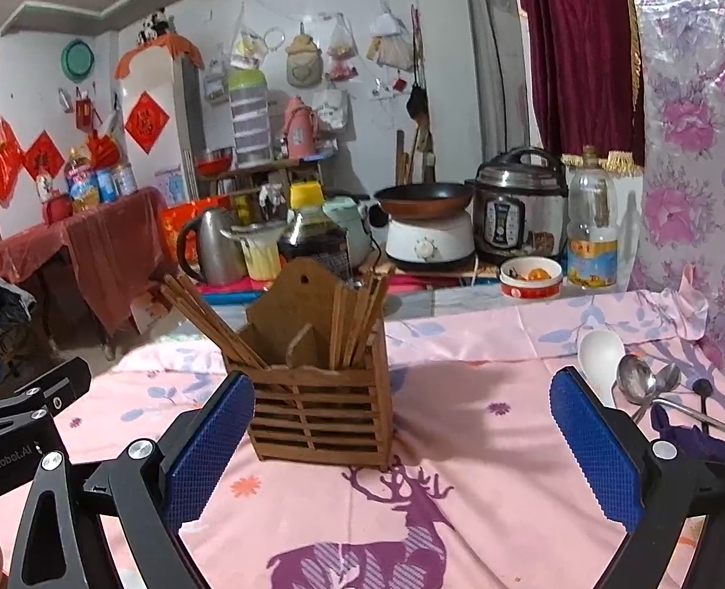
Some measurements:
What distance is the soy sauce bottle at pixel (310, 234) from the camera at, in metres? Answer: ~0.36 m.
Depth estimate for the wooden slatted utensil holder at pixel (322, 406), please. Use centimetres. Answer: ~32 cm.
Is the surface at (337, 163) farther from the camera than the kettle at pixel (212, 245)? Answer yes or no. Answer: Yes.
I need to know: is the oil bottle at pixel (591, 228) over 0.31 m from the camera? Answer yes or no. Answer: Yes.
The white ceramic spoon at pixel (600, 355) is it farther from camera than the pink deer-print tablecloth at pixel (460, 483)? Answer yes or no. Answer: Yes.
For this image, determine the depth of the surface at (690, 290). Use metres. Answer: ~0.42 m.
